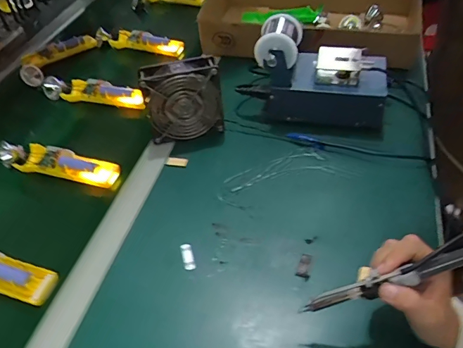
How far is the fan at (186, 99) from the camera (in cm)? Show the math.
Endpoints: (146, 107), (221, 92)
Real size ≈ 11.9 cm
Size in pixels = √((221 - 146)² + (107 - 92)²) = 76 px
Focal length ≈ 400 px
Depth = focal length × real size / size in pixels = 400 × 11.9 / 76 = 62.6 cm
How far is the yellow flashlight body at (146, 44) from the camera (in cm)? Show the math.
Endpoints: (108, 39), (183, 51)
Real size ≈ 16.4 cm
Size in pixels = √((183 - 108)² + (51 - 39)²) = 76 px
Depth = focal length × real size / size in pixels = 400 × 16.4 / 76 = 86.3 cm
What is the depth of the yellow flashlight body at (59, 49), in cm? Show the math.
Endpoints: (21, 64), (94, 38)
Real size ≈ 16.8 cm
Size in pixels = √((94 - 21)² + (64 - 38)²) = 77 px
Depth = focal length × real size / size in pixels = 400 × 16.8 / 77 = 87.3 cm
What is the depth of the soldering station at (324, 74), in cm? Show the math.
Endpoints: (254, 58), (386, 59)
Real size ≈ 20.8 cm
Size in pixels = √((386 - 254)² + (59 - 58)²) = 132 px
Depth = focal length × real size / size in pixels = 400 × 20.8 / 132 = 63.0 cm
